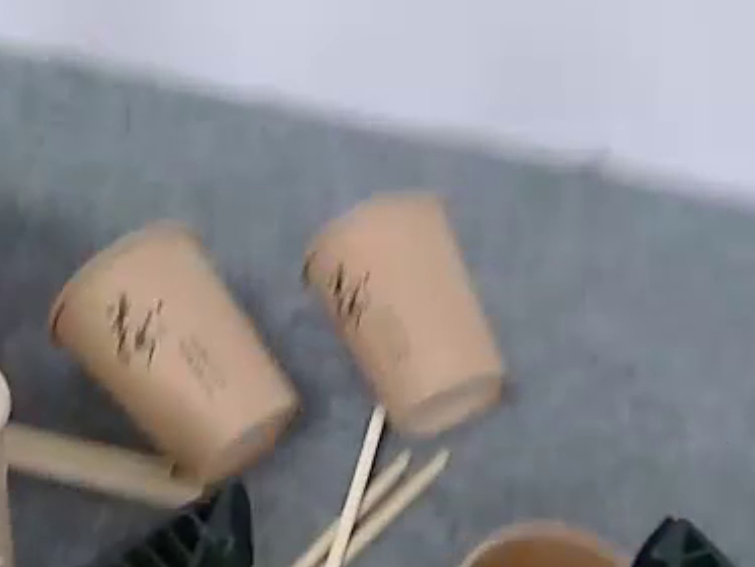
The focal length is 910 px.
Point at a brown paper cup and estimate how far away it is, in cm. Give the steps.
Location: (148, 315)
Opposite edges: (126, 406), (232, 302)
Size in pixels = sqrt((232 - 126)^2 + (406 - 302)^2) = 148 px
Actual size: about 5.7 cm
Depth = focal length * actual size / size in pixels = 910 * 5.7 / 148 = 35.0 cm
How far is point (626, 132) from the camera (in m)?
0.519
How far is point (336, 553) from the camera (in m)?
0.353
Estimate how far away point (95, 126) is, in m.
0.489
